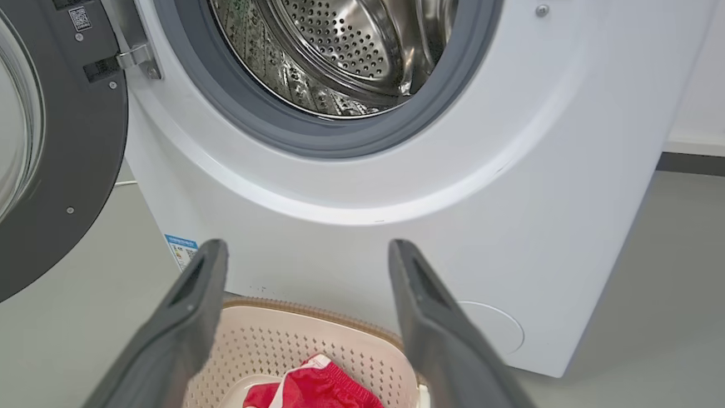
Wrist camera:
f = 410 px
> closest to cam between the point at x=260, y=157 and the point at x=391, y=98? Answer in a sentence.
In the comparison between the point at x=260, y=157 and the point at x=391, y=98, the closer to the camera is the point at x=260, y=157.
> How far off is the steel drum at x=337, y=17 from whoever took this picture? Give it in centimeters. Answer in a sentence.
The camera is separated from the steel drum at x=337, y=17 by 75.1 centimetres.
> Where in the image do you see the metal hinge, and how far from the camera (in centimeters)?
x=125, y=17, 42.8 centimetres
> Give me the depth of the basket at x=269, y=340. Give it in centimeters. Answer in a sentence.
As far as I can tell, the basket at x=269, y=340 is 54.4 centimetres from the camera.
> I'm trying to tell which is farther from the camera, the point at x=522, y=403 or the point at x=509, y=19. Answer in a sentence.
In this photo, of the point at x=522, y=403 and the point at x=509, y=19, the more distant one is the point at x=509, y=19.
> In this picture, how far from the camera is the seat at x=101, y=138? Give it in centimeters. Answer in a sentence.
I can't spot any seat.
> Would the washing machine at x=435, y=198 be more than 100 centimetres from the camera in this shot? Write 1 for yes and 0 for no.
0
